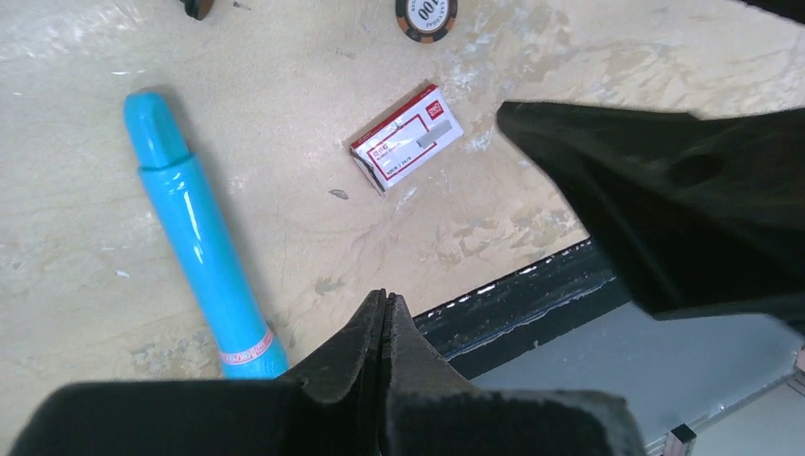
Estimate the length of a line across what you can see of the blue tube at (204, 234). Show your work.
Physical size: about 3.1 cm
Edge pixels: (174, 248), (225, 226)
Size in the image = sqrt((225 - 174)^2 + (248 - 226)^2) = 56 px
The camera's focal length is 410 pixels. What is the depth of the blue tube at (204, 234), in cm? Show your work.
Depth = focal length * physical size / size in the image = 410 * 3.1 / 56 = 22.7 cm
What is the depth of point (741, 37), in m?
0.350
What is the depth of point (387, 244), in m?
0.321
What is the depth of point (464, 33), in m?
0.263
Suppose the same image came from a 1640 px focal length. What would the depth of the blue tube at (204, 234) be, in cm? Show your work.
Depth = focal length * physical size / size in the image = 1640 * 3.1 / 56 = 90.8 cm
